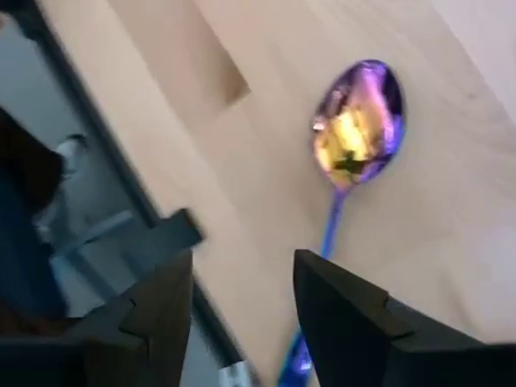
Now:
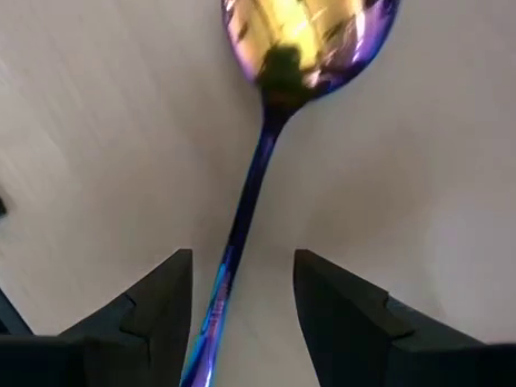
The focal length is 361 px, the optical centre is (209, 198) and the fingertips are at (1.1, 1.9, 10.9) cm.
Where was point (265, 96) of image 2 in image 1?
[334, 182]
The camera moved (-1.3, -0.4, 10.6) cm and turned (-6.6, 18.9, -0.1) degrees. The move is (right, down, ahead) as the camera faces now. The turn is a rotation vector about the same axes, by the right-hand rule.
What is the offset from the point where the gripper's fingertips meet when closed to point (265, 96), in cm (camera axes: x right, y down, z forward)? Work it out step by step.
Match in image 1: (334, 182)
Lens distortion: small
With the camera's turn undone = (334, 182) rotated by (6.6, -18.9, 0.1) degrees = (211, 142)
Disparity in x = 211 - 265 = -54 px
Pixels from centre = 211 - 209 = 2 px
Depth = (focal length * move right - pixels from centre * move ahead) / disparity = (361 * (-1.3) - 2 * 10.6) / (-54) = (-469.3 - 21.2) / (-54) = -490.5 / (-54) = 9.1 cm
Right of the camera = (x - centre x) * depth / focal length = (265 - 209) * 9.1 / 361 = 1.4 cm
Down from the camera = (y - centre y) * depth / focal length = (96 - 198) * 9.1 / 361 = -2.6 cm
From the fingertips = (right, down, depth) - fingertips = (1.4, -2.6, 9.1) - (1.1, 1.9, 10.9) = (0.3, -4.5, -1.8) cm
If I closed now, would that point be between the fingertips? no
